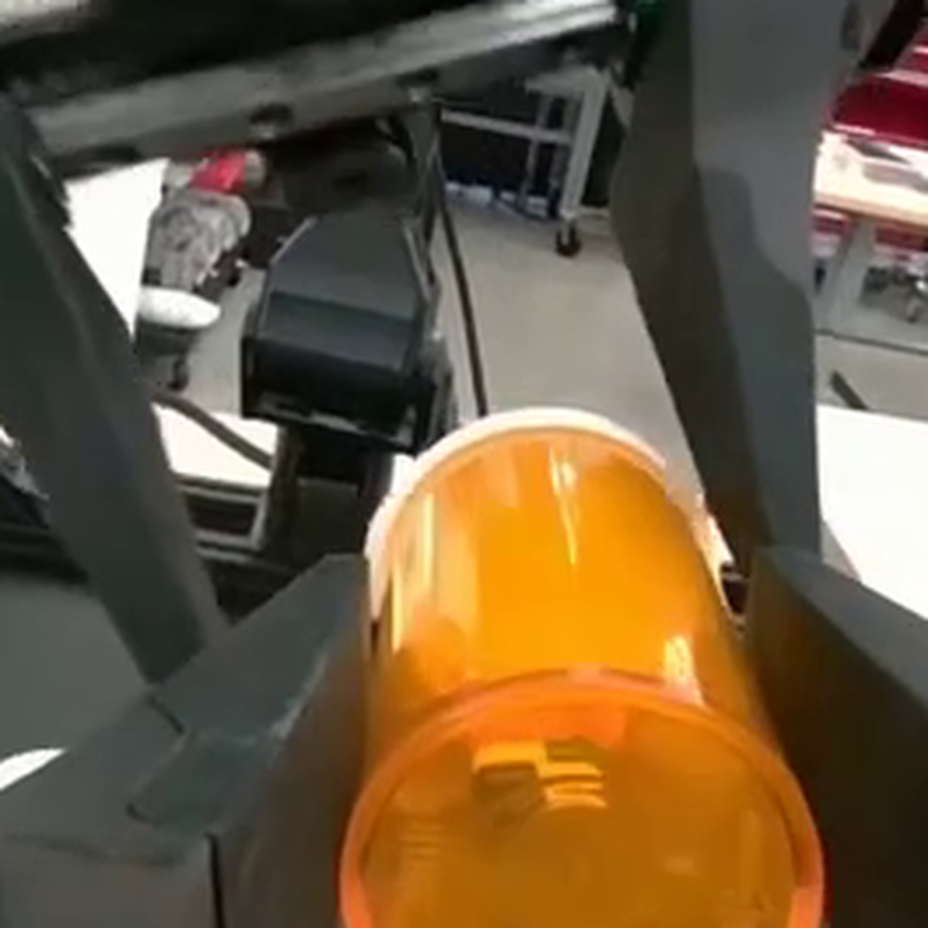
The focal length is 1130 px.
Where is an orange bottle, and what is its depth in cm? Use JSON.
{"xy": [586, 856], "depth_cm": 9.2}
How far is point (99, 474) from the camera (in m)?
0.13
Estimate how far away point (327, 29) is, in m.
0.14
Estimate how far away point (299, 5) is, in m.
0.14
